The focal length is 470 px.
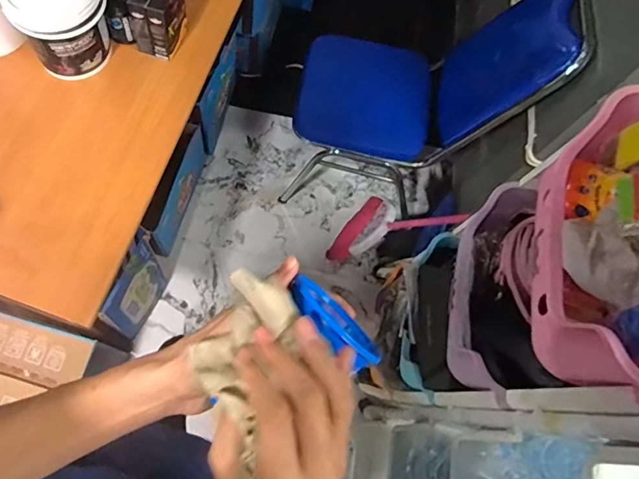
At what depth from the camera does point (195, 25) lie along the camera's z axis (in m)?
1.128

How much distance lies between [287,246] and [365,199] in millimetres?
388

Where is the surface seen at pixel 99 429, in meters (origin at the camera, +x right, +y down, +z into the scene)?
(-0.176, 0.151, 0.363)

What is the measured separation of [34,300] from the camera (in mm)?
838

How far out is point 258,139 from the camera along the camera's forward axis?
2.007m

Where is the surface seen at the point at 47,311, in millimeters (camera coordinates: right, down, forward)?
(-522, 141, 836)

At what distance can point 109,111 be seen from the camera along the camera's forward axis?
3.231ft

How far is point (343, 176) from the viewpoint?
2.012m

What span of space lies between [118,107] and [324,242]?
104.7cm

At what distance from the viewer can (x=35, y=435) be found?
0.351m

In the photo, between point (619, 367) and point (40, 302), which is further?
point (40, 302)

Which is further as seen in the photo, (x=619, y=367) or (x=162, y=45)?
(x=162, y=45)

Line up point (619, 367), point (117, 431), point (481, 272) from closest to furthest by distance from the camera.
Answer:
point (117, 431) < point (619, 367) < point (481, 272)

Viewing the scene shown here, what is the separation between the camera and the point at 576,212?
0.729 metres

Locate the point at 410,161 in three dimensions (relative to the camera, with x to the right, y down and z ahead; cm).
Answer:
(27.0, -24.7, 152.4)

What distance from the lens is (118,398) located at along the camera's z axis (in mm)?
353

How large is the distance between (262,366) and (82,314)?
2.197 feet

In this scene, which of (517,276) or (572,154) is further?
(517,276)

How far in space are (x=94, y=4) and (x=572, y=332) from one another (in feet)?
3.184

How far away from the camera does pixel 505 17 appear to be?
55.64 inches

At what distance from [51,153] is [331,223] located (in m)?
1.166

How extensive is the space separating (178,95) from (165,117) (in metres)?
0.067

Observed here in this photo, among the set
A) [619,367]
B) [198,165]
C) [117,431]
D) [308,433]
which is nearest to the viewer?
[308,433]
